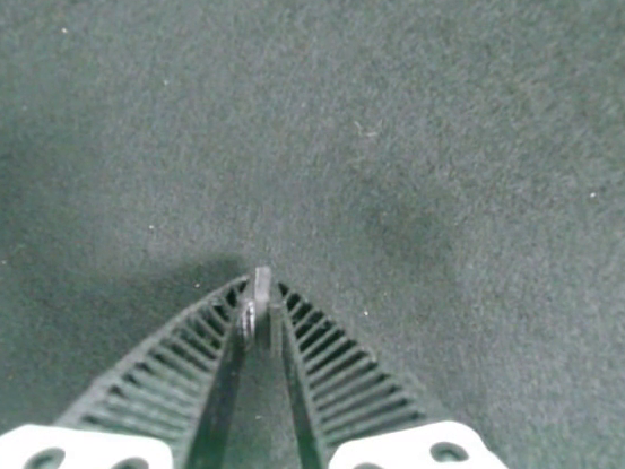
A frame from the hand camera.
Estimate, in the real 3D scene, the distance from the spot at <560, 453> to the spot at <528, 182>.
Answer:
65 millimeters
What is the distance between the camera and the spot at <232, 243>?
Answer:
138 millimeters
Camera-to-spot at <119, 261> range?
Answer:
143 millimeters
